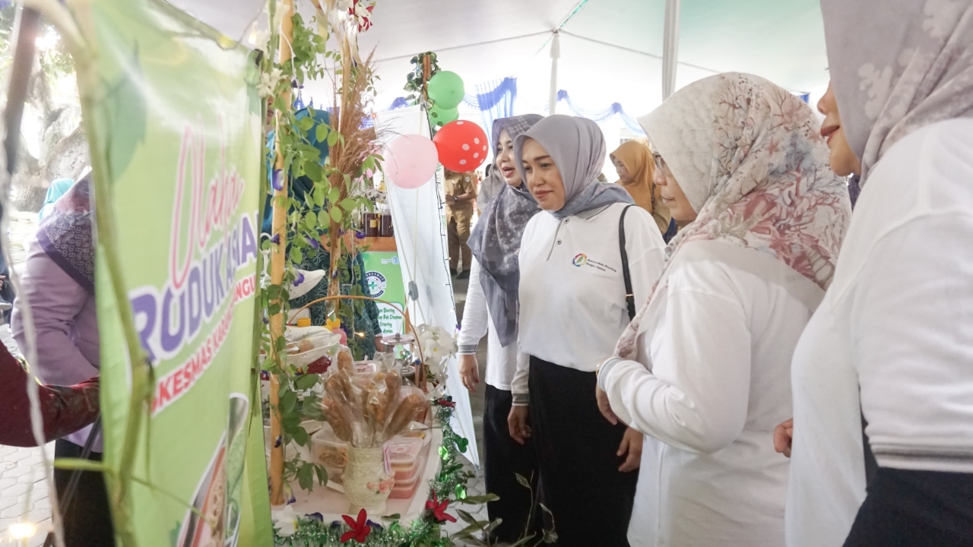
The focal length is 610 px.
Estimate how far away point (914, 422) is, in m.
0.637
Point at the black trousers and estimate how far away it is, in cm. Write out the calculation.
Pixel: (579, 459)
Edges: (549, 363), (604, 546)
Size in pixels = sqrt((604 - 549)^2 + (546 - 363)^2) = 191 px
Actual size: about 48.8 cm
Distance from the camera = focal length * actual size / size in pixels = 610 * 48.8 / 191 = 155.9 cm
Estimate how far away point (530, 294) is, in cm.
164.5
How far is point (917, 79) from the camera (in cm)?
72.2
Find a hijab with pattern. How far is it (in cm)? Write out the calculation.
Pixel: (749, 176)
Edges: (698, 80), (821, 289)
Size in pixels = sqrt((821 - 698)^2 + (289 - 80)^2) = 243 px
Actual size: about 41.2 cm
Distance from the camera = focal length * actual size / size in pixels = 610 * 41.2 / 243 = 103.4 cm
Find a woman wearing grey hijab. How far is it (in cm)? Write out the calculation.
Pixel: (576, 328)
Edges: (573, 118), (582, 544)
Size in pixels = sqrt((582 - 573)^2 + (544 - 118)^2) = 426 px
Actual size: about 110.3 cm
Distance from the camera = focal length * actual size / size in pixels = 610 * 110.3 / 426 = 157.9 cm
